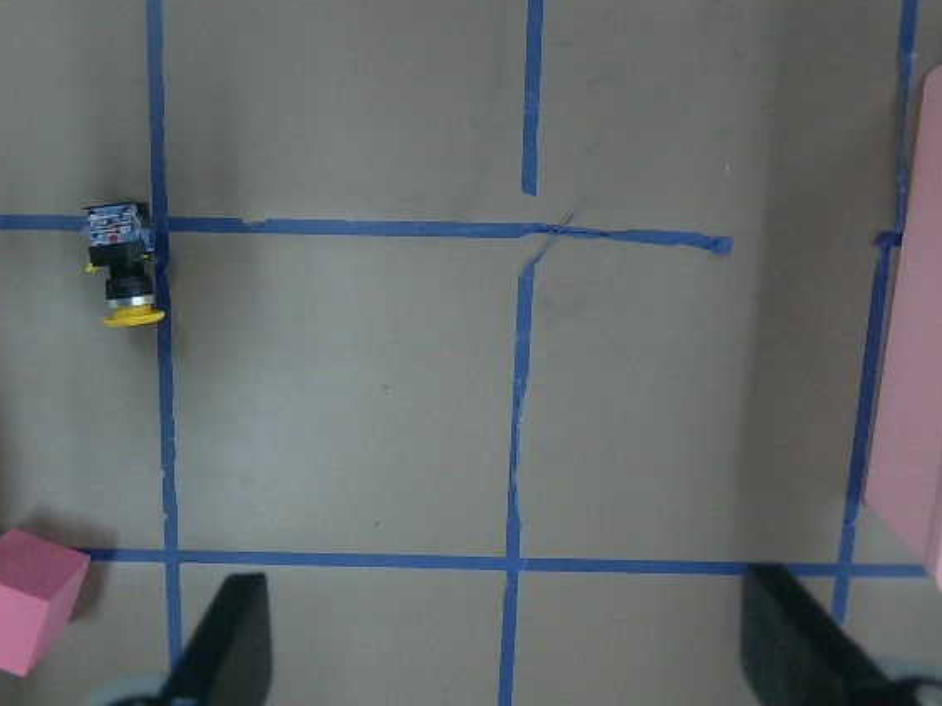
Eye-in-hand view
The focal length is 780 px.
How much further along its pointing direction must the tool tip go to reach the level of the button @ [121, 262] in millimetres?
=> About 331 mm, forward only.
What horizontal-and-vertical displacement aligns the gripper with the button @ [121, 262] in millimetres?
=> 216 mm left and 51 mm up, roughly.
